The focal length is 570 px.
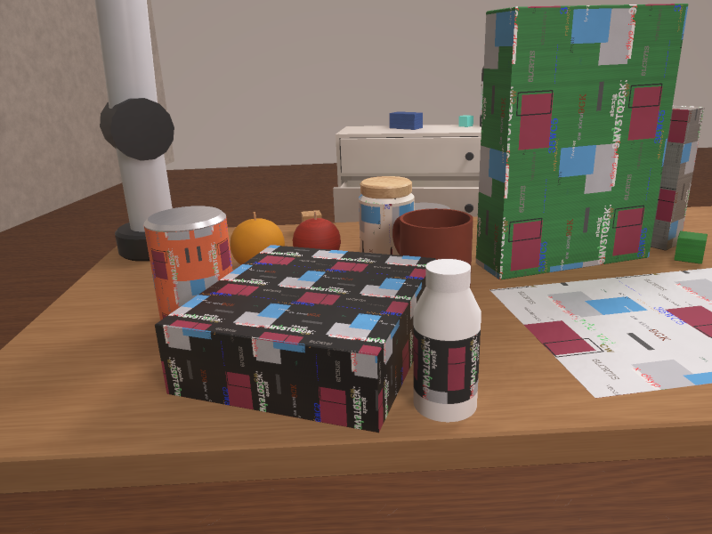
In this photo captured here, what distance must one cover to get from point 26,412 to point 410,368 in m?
0.298

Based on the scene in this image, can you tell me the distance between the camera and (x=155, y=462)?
15.23 inches

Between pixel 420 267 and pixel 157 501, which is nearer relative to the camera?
pixel 420 267

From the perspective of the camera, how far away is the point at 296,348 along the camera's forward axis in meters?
0.391

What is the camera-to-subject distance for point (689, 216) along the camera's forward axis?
0.845m

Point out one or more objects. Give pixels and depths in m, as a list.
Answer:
- box (299, 335): 0.400 m
- cube (691, 246): 0.666 m
- can (186, 253): 0.504 m

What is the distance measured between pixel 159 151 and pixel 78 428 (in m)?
0.401

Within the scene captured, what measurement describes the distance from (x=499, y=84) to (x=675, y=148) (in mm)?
249

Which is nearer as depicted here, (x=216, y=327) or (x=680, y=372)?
(x=216, y=327)

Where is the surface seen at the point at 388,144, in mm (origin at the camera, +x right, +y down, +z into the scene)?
(108, -407, 1899)

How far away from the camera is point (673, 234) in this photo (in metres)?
0.712

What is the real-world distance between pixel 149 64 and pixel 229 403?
0.467m

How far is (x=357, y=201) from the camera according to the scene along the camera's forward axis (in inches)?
71.83

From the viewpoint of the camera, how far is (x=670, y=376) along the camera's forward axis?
44.6 centimetres

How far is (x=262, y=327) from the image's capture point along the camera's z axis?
41.5 cm

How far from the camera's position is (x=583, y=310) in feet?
1.846

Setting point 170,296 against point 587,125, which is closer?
point 170,296

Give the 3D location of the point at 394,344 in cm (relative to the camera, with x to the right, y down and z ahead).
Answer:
(2.8, 5.7, 41.4)
